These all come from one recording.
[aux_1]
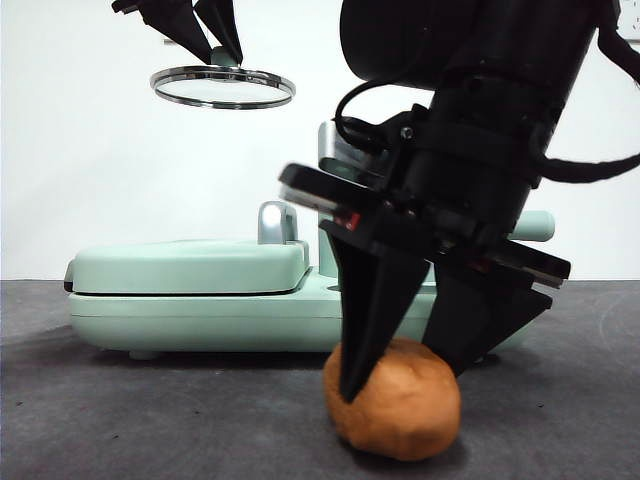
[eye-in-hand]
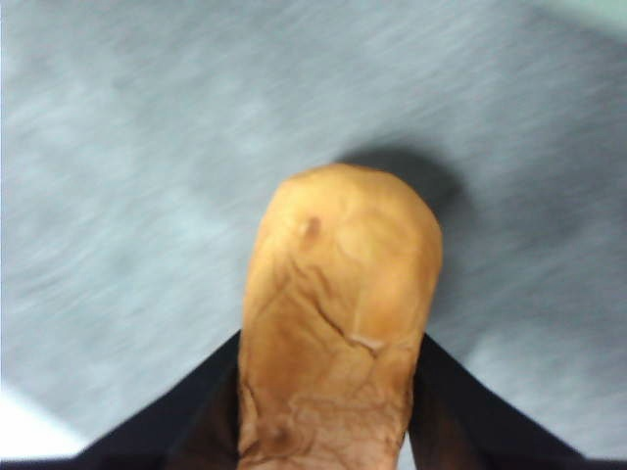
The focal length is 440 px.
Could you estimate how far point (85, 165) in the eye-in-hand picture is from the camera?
The camera is 6.3 inches from point (85, 165) in the eye-in-hand picture.
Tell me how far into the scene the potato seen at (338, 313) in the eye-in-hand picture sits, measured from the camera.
Somewhere near 3.6 inches.
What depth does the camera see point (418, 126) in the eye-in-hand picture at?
I'd estimate 5.1 inches.
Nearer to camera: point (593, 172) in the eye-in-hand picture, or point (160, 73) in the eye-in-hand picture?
Point (593, 172) in the eye-in-hand picture, I think.
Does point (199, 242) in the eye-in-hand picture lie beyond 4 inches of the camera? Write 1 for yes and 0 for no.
1
